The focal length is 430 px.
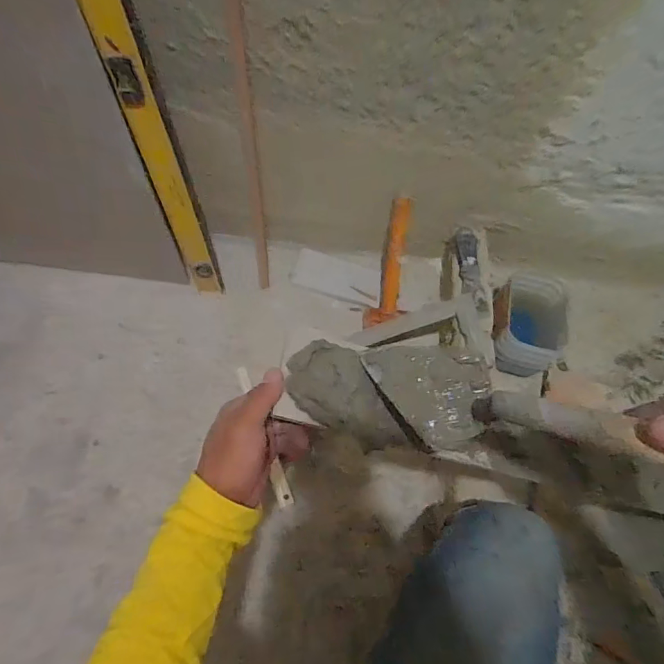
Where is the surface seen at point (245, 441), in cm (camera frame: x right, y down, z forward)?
(-6.8, 8.6, 33.7)

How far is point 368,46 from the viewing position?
24.60 inches

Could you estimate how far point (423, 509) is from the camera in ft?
2.48

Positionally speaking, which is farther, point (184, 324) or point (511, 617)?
point (184, 324)

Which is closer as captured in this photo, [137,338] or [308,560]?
[308,560]

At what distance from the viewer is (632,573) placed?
0.72 meters

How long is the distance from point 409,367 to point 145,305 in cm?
76.1

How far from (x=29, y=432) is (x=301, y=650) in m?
0.65

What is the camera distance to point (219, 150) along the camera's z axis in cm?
80.4

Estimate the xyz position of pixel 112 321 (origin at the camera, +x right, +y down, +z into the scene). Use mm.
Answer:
(-478, -22, 937)

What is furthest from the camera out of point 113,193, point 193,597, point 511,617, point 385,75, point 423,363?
point 113,193

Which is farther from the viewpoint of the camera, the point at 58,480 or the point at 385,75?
the point at 58,480

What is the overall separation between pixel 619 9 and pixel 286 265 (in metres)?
0.71

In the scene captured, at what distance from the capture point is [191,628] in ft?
1.03

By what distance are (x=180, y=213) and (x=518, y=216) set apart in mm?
670

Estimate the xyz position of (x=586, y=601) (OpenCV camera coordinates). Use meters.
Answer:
(0.406, 0.429, 0.685)

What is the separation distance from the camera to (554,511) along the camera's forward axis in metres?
0.74

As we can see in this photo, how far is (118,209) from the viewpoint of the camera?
1.15 meters

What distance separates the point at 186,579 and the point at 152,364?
66.4cm

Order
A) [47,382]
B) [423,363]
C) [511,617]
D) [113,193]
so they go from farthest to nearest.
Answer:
[113,193] > [47,382] > [511,617] > [423,363]

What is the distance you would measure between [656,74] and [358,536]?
2.774 ft

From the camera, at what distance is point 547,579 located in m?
0.50

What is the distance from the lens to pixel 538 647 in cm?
45.0
